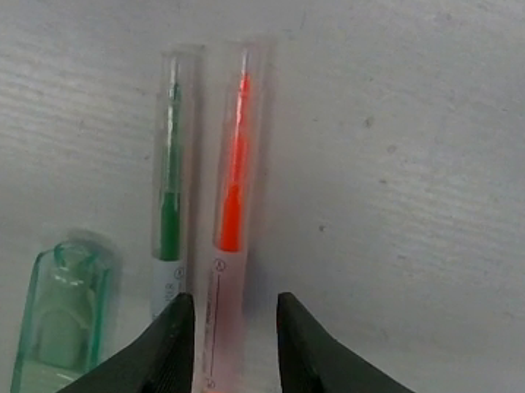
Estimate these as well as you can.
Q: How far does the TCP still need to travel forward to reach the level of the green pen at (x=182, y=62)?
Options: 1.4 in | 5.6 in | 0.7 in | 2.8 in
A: 1.4 in
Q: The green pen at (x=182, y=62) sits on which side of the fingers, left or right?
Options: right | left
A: left
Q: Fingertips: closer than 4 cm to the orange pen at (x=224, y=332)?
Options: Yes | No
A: Yes
